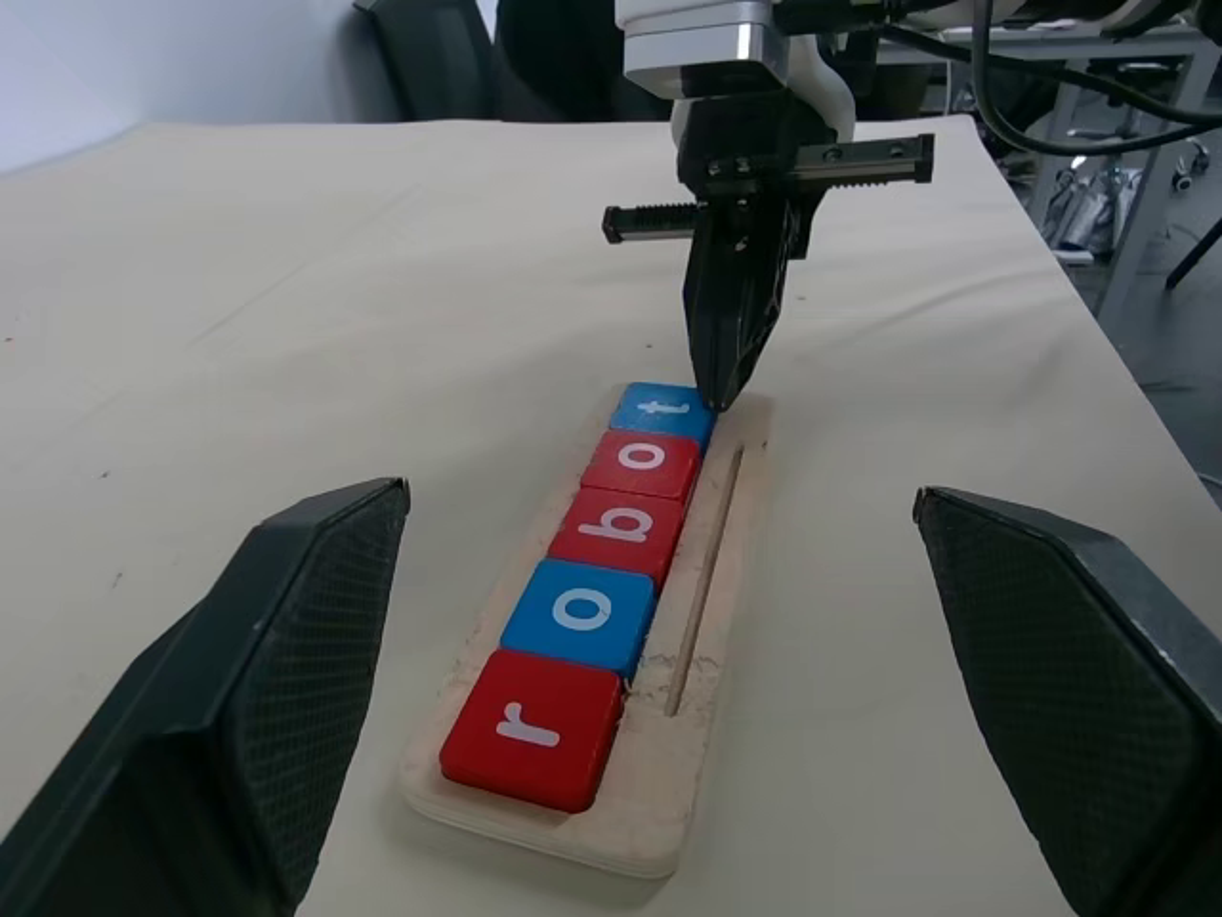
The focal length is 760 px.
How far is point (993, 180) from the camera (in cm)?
46.2
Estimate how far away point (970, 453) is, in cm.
24.4
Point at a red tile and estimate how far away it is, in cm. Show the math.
Location: (531, 734)
Edges: (464, 708), (609, 747)
Size in pixels = √((609 - 464)² + (747 - 708)²) = 150 px
Actual size ≈ 3.0 cm
Distance from the camera = focal length · actual size / size in pixels = 760 · 3.0 / 150 = 15.2 cm
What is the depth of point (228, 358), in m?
0.330
